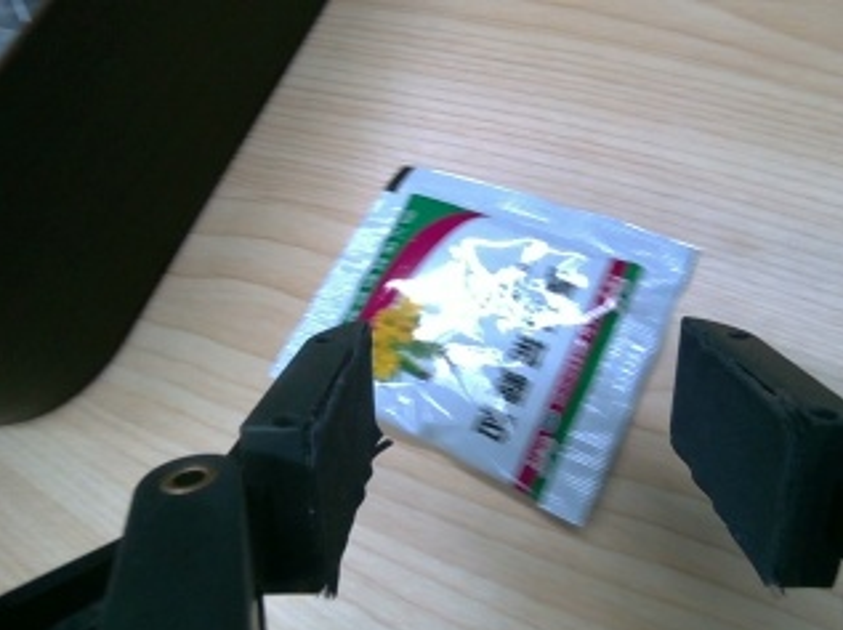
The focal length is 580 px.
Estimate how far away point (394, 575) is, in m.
0.131
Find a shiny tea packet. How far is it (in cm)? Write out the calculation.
Location: (511, 291)
Edges: (350, 244), (640, 389)
Apparent span = sqrt((640 - 350)^2 + (389 - 244)^2) = 324 px
True span: about 8.3 cm
Depth = focal length * true span / apparent span = 580 * 8.3 / 324 = 14.9 cm
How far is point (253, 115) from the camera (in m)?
0.185
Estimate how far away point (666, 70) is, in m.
0.158
